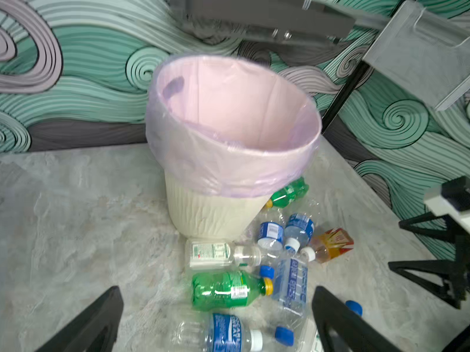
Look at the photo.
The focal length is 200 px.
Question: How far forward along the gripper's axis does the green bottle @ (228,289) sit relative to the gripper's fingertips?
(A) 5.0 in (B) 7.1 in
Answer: (B) 7.1 in

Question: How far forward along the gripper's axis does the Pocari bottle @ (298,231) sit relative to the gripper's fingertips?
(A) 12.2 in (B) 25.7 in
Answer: (A) 12.2 in

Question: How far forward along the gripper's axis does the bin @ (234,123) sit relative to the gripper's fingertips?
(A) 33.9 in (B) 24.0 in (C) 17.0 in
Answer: (C) 17.0 in

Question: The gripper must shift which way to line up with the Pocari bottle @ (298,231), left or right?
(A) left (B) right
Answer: (B) right

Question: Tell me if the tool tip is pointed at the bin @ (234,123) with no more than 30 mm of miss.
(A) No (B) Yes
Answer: (A) No

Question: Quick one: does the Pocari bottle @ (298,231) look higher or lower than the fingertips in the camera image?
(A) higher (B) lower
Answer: (A) higher

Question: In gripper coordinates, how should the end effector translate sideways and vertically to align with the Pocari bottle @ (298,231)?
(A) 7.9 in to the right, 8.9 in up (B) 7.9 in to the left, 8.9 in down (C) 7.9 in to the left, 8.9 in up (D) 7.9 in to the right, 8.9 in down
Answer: (D) 7.9 in to the right, 8.9 in down

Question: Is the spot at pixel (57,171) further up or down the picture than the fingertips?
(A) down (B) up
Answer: (B) up

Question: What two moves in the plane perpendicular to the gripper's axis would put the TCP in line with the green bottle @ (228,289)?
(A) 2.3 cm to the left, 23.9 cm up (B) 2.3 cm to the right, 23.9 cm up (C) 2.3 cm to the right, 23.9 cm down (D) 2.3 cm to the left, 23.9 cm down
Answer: (C) 2.3 cm to the right, 23.9 cm down

